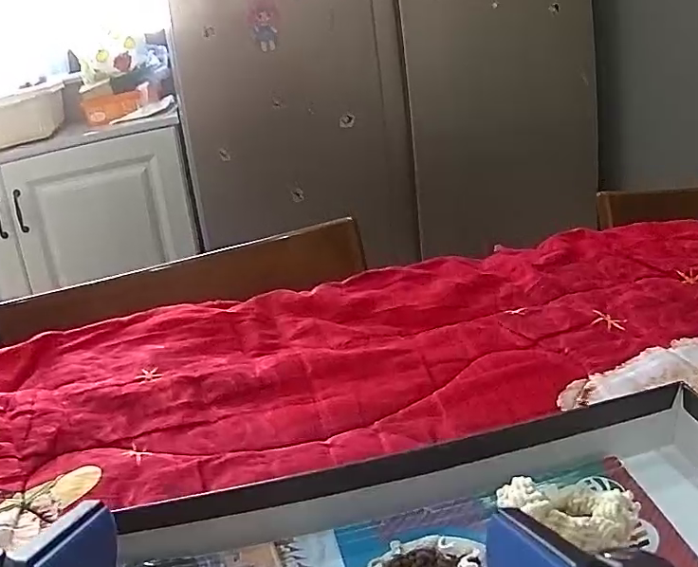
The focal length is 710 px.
Prompt: If I'm looking through this camera, how far away is the point at [312, 243]? Measure in feet.
Response: 2.4

Prompt: 2 feet — is the point at [310, 118] closer than that to the camera? Write 1 for yes and 0 for no.
Response: 0

Prompt: Tell me if the point at [252, 338] is farther away than the point at [132, 18]. Write 1 for yes and 0 for no.
Response: 0

Prompt: In the actual world, the point at [312, 243] is how far from the point at [497, 301]? Measure in feet.
Response: 0.8

Prompt: the point at [497, 301] further than 0.9 feet from cam
Write 1 for yes and 0 for no.
Response: 1

Prompt: What's the as-the-crow-flies distance from the point at [634, 70] to the point at [132, 18]? Measure in feet.
Response: 4.4

Prompt: how far away is the point at [634, 70] from the camera in this shot
Measure in feet.
Response: 4.7

